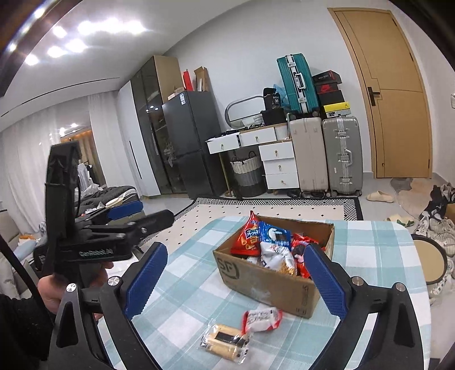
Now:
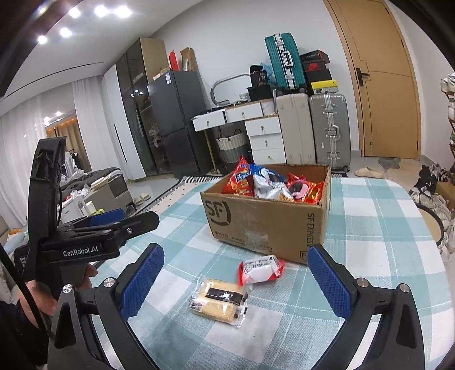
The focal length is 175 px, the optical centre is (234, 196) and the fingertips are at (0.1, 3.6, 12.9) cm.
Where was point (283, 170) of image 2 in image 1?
[290, 224]
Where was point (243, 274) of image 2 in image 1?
[247, 323]
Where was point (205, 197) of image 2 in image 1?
[216, 255]
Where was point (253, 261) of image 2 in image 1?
[256, 313]
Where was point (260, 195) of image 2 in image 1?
[266, 259]
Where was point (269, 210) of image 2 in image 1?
[271, 278]
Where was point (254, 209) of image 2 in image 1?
[259, 274]
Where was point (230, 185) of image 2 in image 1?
[240, 240]
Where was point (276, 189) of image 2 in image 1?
[279, 256]
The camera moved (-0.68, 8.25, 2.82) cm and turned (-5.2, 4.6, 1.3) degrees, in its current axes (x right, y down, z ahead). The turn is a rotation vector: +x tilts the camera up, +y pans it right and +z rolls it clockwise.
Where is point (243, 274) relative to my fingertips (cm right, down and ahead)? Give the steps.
In image 1: (247, 323)
Lens distortion: too large to triangulate
Estimated depth ≈ 22.4 cm
Right of the camera ≈ 1.2 cm
Down from the camera ≈ 10.6 cm
From the fingertips = (right, down, depth) − fingertips = (1.2, 10.6, 22.4) − (0.1, 3.6, 12.9) = (1.1, 7.0, 9.5) cm
Would closing now pinch that exact spot? no
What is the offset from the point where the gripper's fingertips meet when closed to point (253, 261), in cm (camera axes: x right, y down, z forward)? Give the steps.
In image 1: (256, 313)
Lens distortion: too large to triangulate
Estimated depth ≈ 24.5 cm
Right of the camera ≈ 2.8 cm
Down from the camera ≈ 9.6 cm
From the fingertips = (right, down, depth) − fingertips = (2.8, 9.6, 24.5) − (0.1, 3.6, 12.9) = (2.7, 6.0, 11.6) cm
Would closing now pinch that exact spot? no
